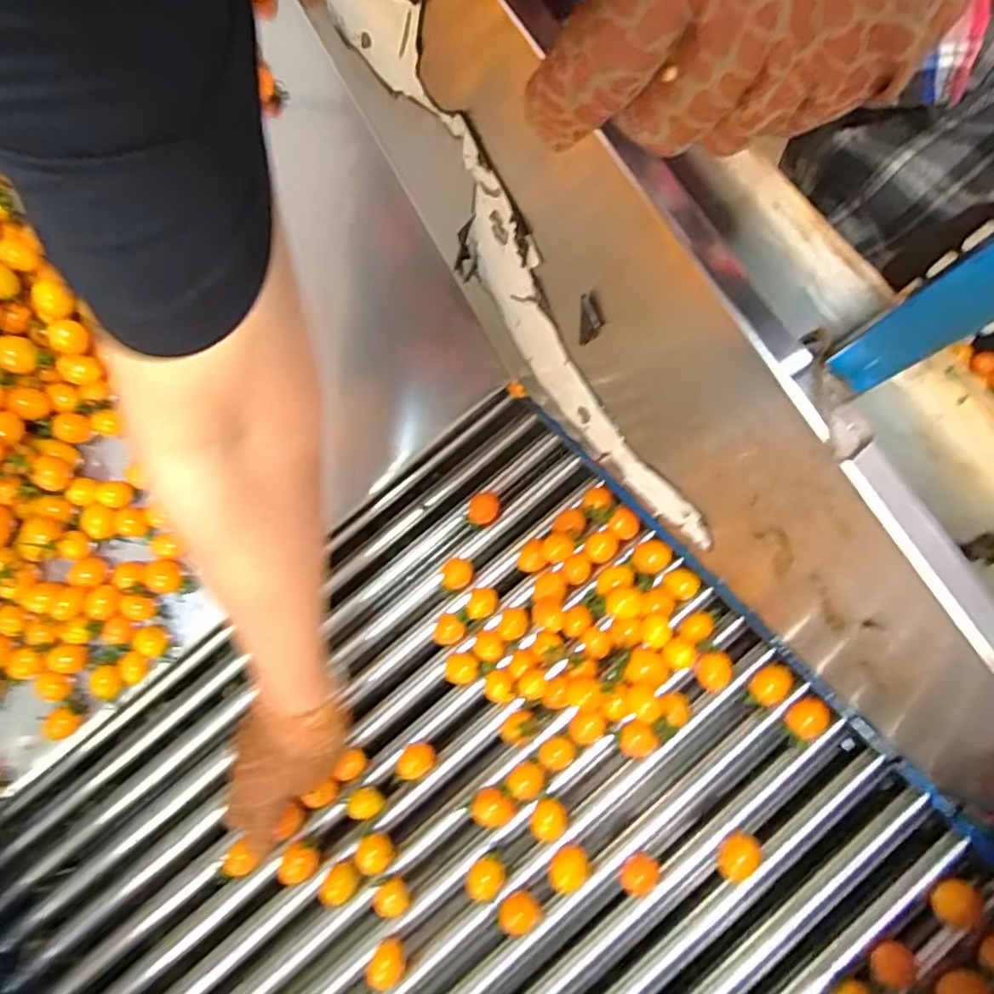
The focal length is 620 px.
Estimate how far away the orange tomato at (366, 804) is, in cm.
48.1
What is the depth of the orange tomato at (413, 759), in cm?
48.6
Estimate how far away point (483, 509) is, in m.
0.539
